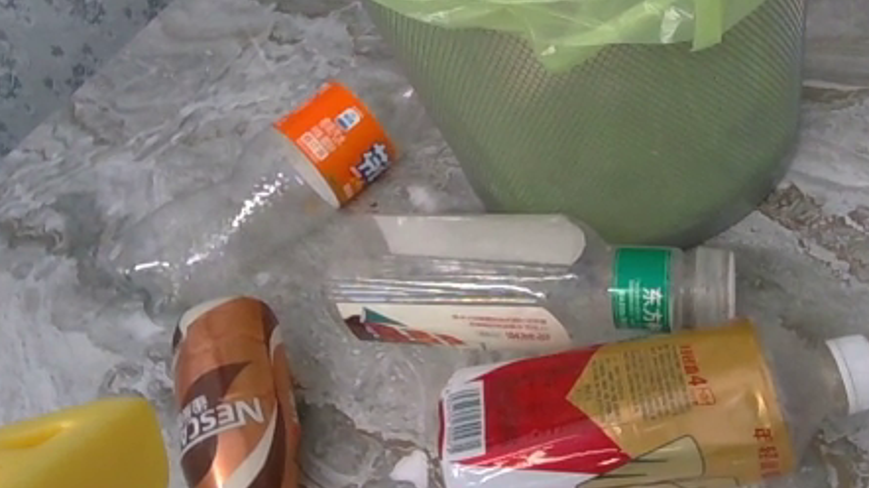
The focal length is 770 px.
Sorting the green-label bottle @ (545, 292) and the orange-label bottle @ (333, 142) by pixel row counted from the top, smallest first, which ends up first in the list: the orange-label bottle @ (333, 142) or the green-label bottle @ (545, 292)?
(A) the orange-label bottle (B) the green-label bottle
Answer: A
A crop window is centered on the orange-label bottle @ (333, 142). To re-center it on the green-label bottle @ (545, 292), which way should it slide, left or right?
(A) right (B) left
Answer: A
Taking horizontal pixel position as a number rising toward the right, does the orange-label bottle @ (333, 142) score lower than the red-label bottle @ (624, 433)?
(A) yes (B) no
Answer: A
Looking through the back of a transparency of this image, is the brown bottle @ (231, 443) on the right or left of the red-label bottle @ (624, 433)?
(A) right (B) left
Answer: A
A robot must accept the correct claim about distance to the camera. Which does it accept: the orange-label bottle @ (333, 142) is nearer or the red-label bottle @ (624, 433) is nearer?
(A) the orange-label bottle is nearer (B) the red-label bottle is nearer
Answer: B
